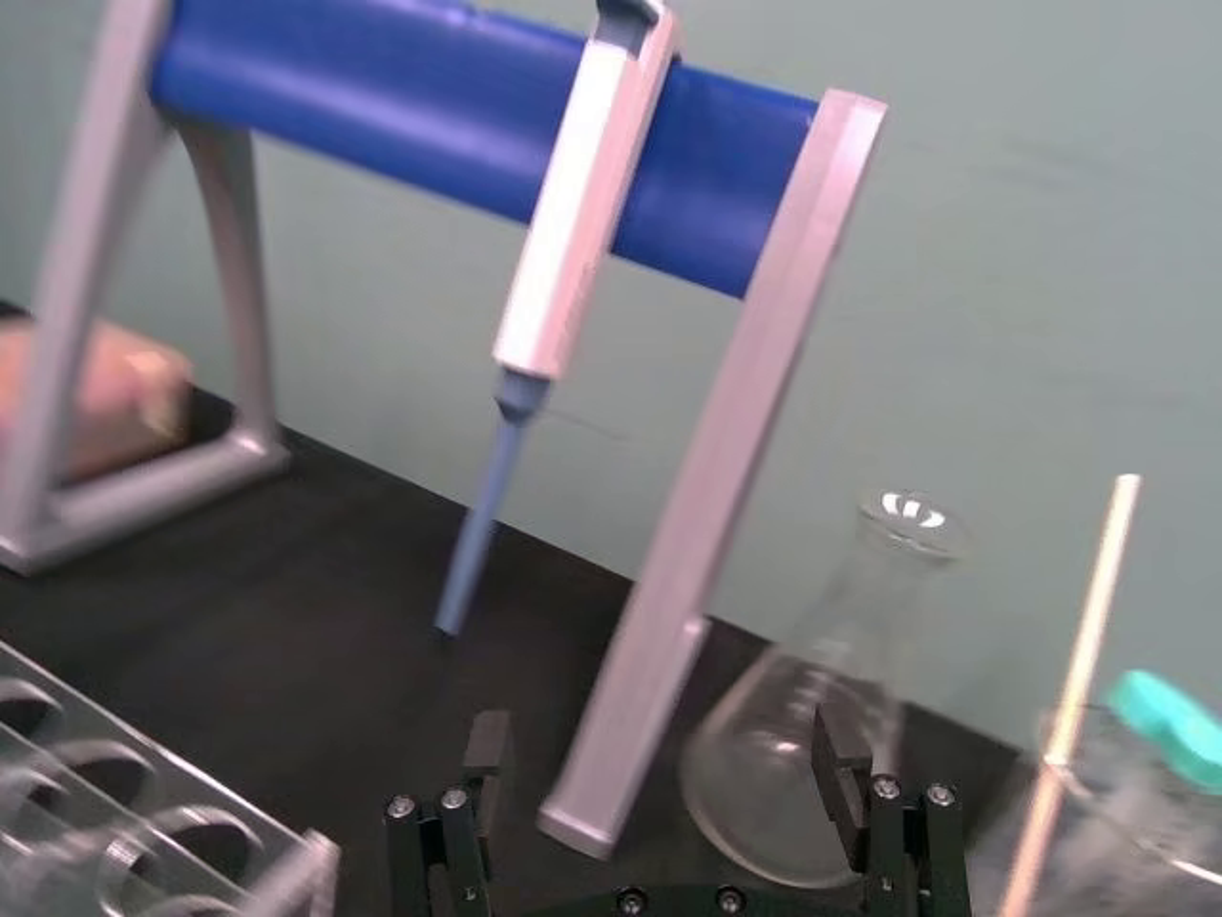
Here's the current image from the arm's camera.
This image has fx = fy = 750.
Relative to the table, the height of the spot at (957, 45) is 0.351 m.
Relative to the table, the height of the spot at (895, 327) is 0.153 m.
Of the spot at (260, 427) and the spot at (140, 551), the spot at (260, 427) is higher.
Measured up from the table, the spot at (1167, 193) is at 0.294 m.
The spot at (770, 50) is 0.319 m above the table.
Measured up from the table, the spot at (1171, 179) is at 0.303 m.
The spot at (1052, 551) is 0.027 m above the table.
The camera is 0.248 m above the table.
